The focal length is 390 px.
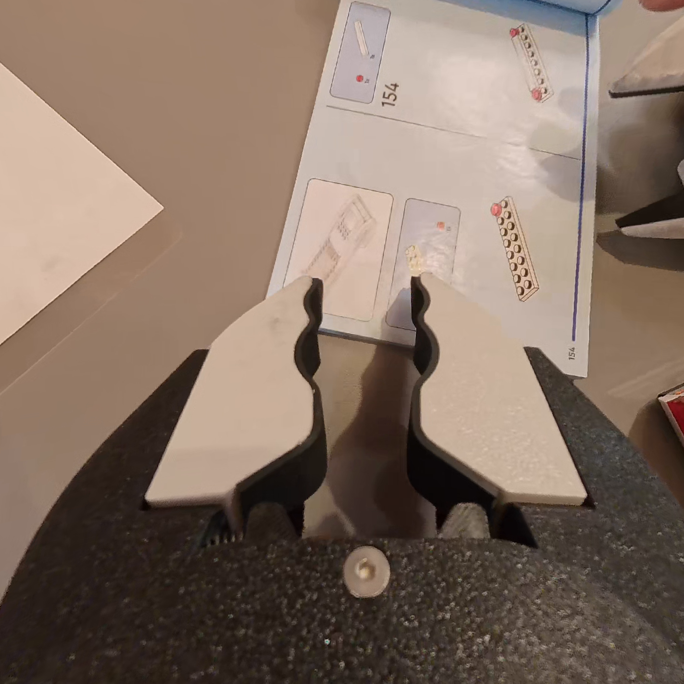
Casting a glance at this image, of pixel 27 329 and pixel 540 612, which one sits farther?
pixel 27 329

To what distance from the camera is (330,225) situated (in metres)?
0.15

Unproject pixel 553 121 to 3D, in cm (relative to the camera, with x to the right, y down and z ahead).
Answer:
(9.8, -10.3, 16.3)

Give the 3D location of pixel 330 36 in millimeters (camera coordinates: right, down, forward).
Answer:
(-5, -145, 169)

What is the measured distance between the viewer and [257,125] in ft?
0.53

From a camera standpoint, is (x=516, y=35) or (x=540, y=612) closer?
(x=540, y=612)

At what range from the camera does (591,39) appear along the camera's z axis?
170 mm

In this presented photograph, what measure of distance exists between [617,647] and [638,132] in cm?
21.6

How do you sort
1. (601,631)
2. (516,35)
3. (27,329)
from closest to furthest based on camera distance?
(601,631) → (27,329) → (516,35)

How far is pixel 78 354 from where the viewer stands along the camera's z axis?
0.480 feet

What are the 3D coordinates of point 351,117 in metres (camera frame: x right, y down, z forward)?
(0.004, -0.100, 0.160)

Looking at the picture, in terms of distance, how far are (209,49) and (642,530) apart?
219 mm

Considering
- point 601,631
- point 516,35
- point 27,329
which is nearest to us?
point 601,631

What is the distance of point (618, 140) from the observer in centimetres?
16.7

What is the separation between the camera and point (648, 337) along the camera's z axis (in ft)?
0.51

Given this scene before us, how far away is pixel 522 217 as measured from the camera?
0.513 feet

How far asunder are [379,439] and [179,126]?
0.15 metres

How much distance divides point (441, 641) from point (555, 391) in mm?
53

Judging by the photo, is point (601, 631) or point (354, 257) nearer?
point (601, 631)

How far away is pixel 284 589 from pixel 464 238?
139 millimetres

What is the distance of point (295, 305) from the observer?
0.357ft

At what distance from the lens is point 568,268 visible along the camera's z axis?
0.15 meters

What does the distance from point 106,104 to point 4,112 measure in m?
0.04
